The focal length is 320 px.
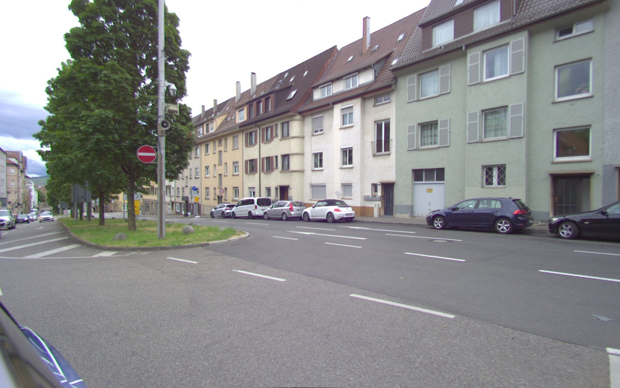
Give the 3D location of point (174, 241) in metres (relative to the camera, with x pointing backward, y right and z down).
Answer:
(-11.25, -4.55, 1.65)

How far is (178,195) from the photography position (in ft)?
184

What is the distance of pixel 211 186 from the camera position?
44048mm

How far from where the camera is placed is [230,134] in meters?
38.8

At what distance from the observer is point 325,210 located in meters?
20.9

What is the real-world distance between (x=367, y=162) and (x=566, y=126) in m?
11.6

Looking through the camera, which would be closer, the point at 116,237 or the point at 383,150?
the point at 116,237

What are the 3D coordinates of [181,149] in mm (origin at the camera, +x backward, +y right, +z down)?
(-15412, -5925, -2007)

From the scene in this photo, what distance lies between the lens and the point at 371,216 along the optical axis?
23.2 metres

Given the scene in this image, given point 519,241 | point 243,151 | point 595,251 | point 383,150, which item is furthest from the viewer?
point 243,151

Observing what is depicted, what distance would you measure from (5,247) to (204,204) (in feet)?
109

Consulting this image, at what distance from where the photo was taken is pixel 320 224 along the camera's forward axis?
2011cm

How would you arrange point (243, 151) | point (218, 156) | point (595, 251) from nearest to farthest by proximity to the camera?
point (595, 251)
point (243, 151)
point (218, 156)

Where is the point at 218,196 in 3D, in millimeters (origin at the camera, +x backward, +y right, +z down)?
(-42063, -11304, 402)

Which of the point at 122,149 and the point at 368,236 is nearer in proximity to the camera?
the point at 368,236

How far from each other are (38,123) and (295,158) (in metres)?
18.2

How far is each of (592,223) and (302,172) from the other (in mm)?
21192

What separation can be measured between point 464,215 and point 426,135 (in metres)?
7.94

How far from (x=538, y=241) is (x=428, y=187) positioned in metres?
9.36

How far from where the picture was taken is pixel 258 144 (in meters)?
33.9

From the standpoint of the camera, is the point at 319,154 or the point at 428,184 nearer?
the point at 428,184

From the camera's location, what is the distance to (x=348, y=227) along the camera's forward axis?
1733 centimetres

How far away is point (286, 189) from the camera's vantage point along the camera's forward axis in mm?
30659
